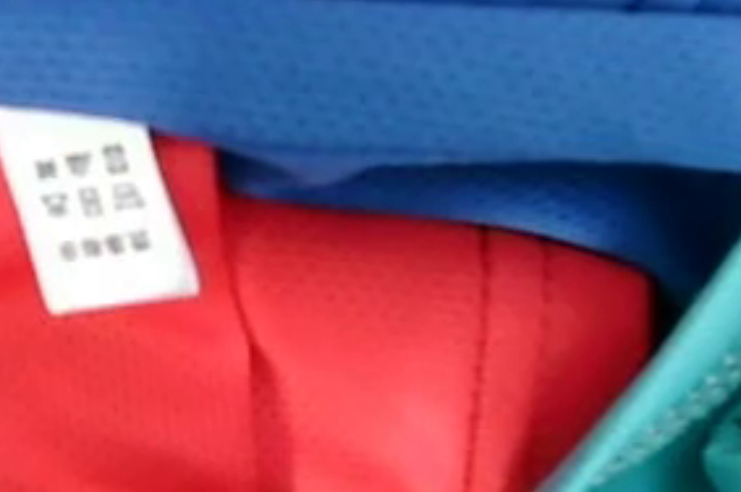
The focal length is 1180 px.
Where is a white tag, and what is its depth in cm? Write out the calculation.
Location: (100, 228)
Edges: (66, 112), (126, 304)
Apparent size = sqrt((126 - 66)^2 + (304 - 112)^2) = 201 px
Real size: about 1.6 cm
Distance from the camera = focal length * real size / apparent size = 1180 * 1.6 / 201 = 9.4 cm
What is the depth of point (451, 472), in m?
0.118
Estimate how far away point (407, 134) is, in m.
0.093
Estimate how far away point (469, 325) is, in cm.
11.2
